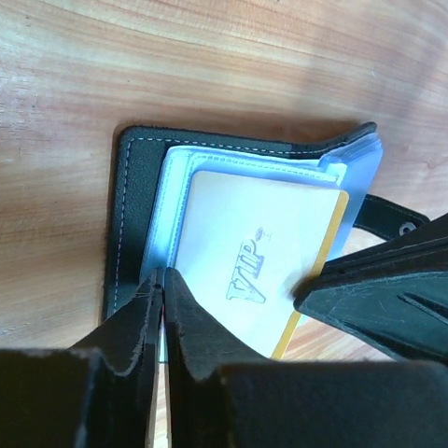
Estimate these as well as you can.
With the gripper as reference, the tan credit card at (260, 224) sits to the right.
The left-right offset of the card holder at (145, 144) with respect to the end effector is 0.2 inches to the left.
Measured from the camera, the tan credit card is 5.7 inches away.
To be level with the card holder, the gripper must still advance 0.7 inches.
